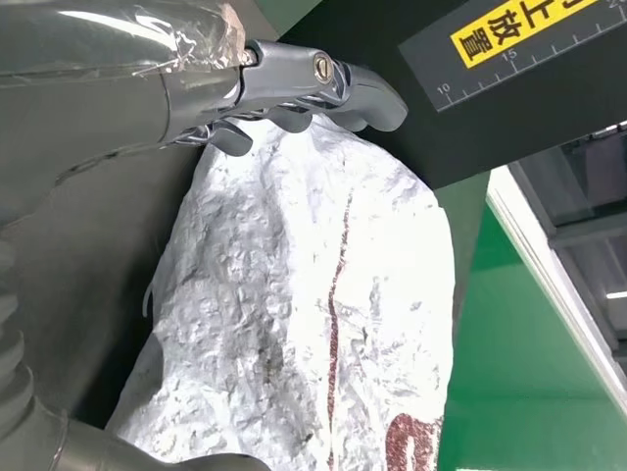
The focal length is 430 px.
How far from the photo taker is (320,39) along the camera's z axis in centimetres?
25.4

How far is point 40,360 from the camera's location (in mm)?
154

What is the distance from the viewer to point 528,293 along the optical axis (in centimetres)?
84.5

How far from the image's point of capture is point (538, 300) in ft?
2.78

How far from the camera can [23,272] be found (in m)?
0.16

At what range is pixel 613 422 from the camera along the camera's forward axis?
2.869 ft

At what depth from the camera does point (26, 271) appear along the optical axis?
157mm

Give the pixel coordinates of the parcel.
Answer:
(304, 324)
